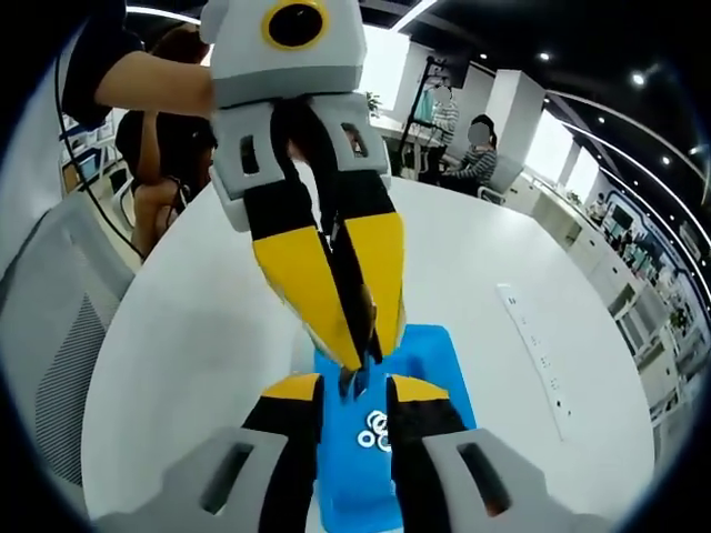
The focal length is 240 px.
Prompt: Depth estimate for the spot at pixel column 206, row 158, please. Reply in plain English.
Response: The spot at pixel column 206, row 158 appears at a camera distance of 75.8 cm.

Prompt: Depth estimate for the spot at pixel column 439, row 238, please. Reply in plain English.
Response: The spot at pixel column 439, row 238 appears at a camera distance of 43.9 cm.

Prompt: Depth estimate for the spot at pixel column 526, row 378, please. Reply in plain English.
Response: The spot at pixel column 526, row 378 appears at a camera distance of 23.1 cm.

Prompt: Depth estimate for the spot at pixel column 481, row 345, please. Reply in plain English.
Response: The spot at pixel column 481, row 345 appears at a camera distance of 26.3 cm.

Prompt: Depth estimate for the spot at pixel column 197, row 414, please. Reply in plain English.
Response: The spot at pixel column 197, row 414 appears at a camera distance of 14.1 cm.

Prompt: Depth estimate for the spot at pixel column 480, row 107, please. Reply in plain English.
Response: The spot at pixel column 480, row 107 appears at a camera distance of 308.8 cm.

